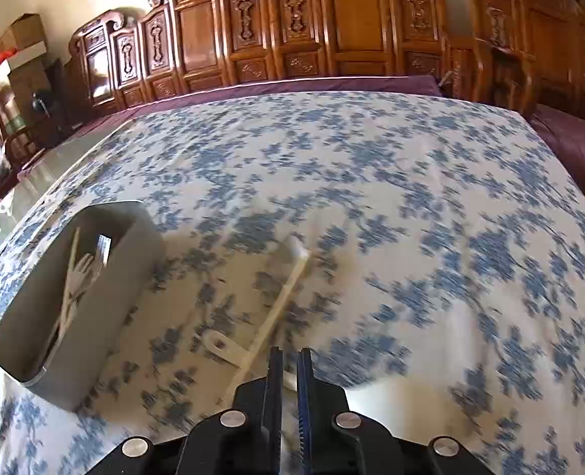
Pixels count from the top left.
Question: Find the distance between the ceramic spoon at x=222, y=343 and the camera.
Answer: About 0.220 metres from the camera.

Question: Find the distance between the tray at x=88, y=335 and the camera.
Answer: About 0.203 metres from the camera.

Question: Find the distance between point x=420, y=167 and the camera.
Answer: About 0.363 metres from the camera.

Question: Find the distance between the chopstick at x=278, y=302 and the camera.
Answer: About 0.242 metres from the camera.

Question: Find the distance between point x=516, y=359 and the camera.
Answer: About 0.171 metres from the camera.

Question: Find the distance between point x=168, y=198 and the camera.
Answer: About 0.388 metres from the camera.

